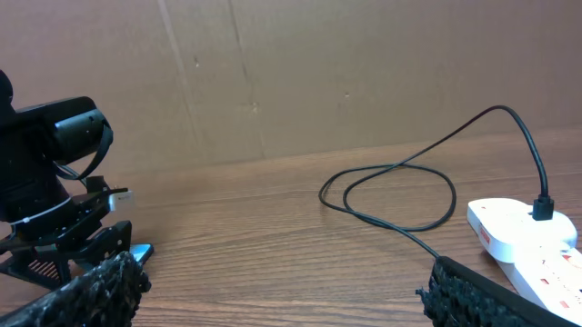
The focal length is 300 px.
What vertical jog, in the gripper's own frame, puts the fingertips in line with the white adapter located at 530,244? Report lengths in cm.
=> 10 down
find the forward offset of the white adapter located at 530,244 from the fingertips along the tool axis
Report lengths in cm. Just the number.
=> 13
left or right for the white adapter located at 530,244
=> right
